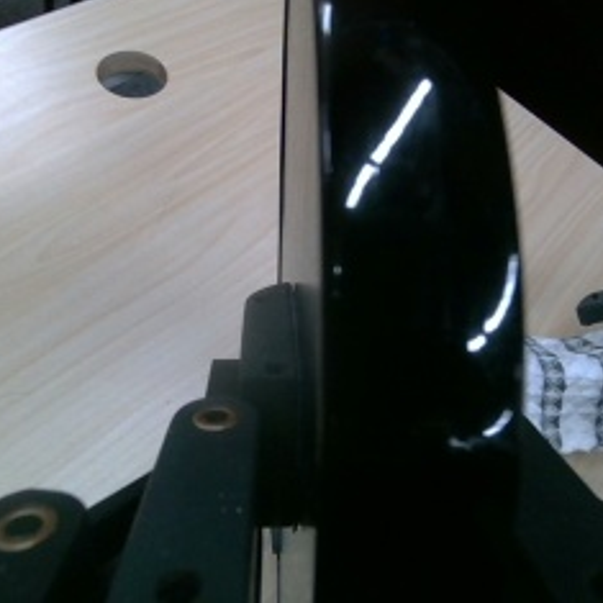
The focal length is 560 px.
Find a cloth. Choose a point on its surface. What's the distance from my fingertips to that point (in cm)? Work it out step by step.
Where the fingertips would meet: at (314, 332), depth ≈ 11.4 cm
Cloth: at (586, 383), depth ≈ 29.7 cm
Forward = object depth − fingertip depth = 29.7 − 11.4 = 18.3 cm
Right of the fingertips ≈ 16.2 cm
Down from the fingertips ≈ 4.0 cm
Distance = √(forward² + right² + down²) = √(18.3² + 16.2² + 4.0²) = 24.8 cm
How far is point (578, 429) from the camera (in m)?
0.301
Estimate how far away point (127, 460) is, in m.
0.267
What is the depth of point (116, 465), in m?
0.264
